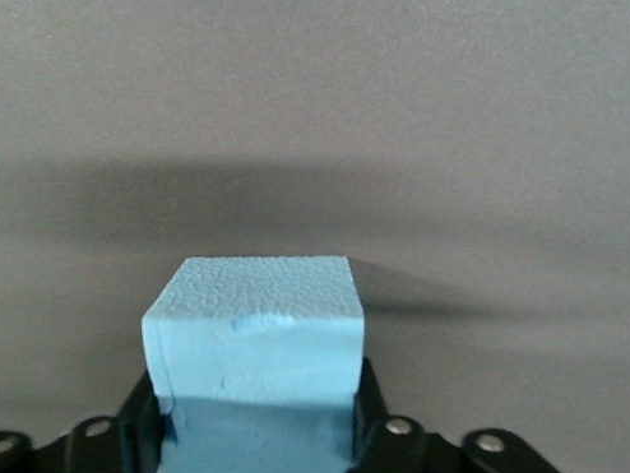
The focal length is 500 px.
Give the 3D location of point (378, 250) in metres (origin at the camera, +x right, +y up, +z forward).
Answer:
(0.023, -0.005, 0.181)

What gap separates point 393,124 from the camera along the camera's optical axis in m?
0.168

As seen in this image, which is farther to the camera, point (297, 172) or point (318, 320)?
point (297, 172)

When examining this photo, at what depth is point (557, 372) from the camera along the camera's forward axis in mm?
190

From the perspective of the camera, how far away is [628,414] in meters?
0.193

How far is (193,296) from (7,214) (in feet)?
0.339

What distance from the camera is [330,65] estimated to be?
16.3 cm

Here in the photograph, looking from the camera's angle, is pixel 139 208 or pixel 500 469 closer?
pixel 500 469

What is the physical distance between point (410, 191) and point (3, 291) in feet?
0.556

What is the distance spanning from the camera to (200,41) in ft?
0.537

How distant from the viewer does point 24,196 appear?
0.185 meters

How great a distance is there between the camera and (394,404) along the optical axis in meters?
0.199

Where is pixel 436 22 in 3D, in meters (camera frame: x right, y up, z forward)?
(0.039, 0.069, 0.158)

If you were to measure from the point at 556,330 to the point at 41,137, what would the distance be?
20.3 centimetres

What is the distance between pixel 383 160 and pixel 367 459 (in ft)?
0.327

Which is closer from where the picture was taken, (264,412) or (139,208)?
(264,412)

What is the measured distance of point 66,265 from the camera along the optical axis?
7.57 inches

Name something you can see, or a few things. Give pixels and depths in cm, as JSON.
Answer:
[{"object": "blue block", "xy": [255, 328], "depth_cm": 12.6}]
